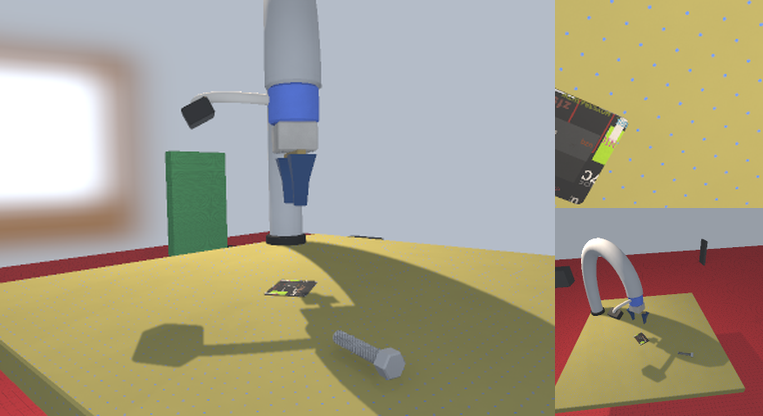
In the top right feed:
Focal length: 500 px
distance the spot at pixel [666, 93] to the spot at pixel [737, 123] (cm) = 3.9
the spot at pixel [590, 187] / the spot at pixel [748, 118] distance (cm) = 8.4
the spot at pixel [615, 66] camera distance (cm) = 23.2
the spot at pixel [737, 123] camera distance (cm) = 25.5
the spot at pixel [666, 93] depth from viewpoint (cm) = 24.2
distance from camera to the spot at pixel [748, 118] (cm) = 25.5
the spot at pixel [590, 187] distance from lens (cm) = 25.4
